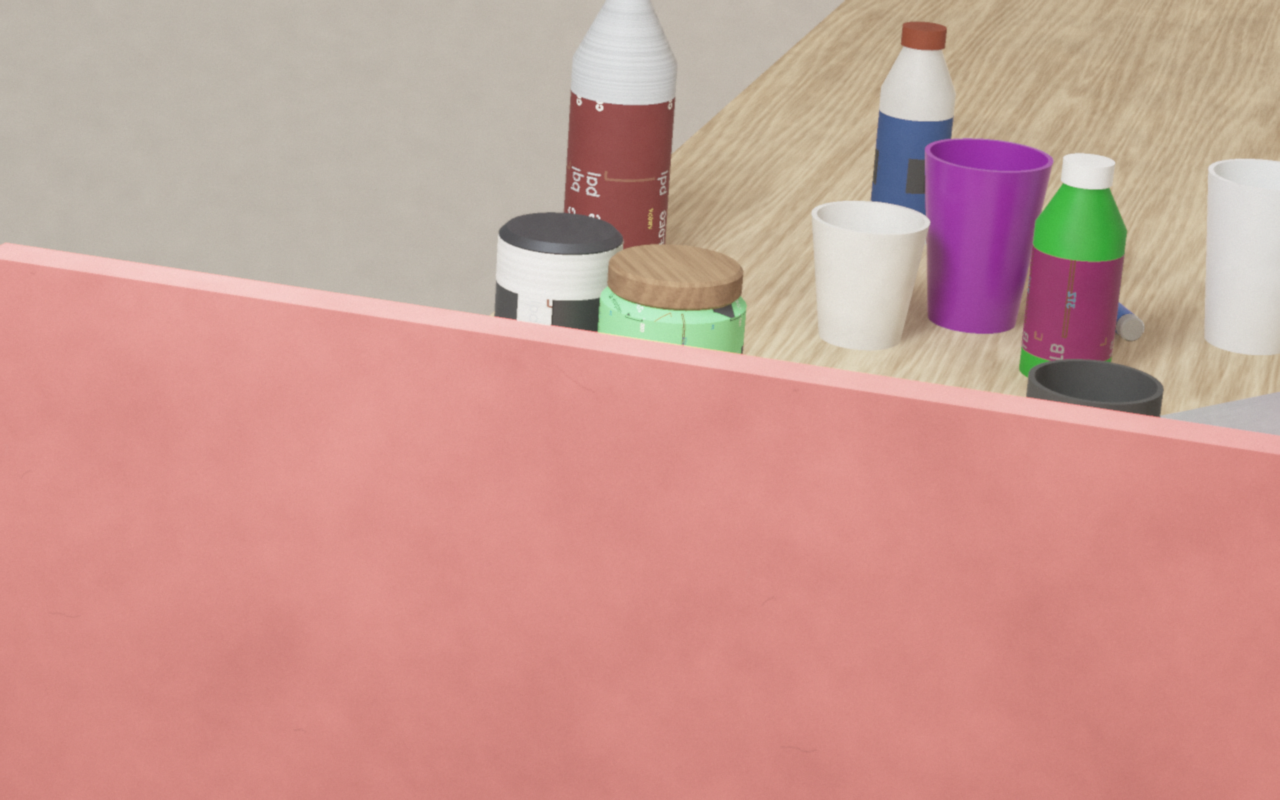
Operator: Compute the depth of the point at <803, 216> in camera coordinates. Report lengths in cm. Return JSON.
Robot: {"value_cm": 205}
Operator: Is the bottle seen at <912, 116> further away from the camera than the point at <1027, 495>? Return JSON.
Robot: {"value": true}
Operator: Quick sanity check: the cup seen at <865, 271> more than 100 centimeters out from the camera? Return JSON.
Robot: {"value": true}
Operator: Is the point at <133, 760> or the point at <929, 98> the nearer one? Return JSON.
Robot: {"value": "point at <133, 760>"}
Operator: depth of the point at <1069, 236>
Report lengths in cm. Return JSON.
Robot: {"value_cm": 172}
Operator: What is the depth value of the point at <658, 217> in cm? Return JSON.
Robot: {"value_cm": 187}
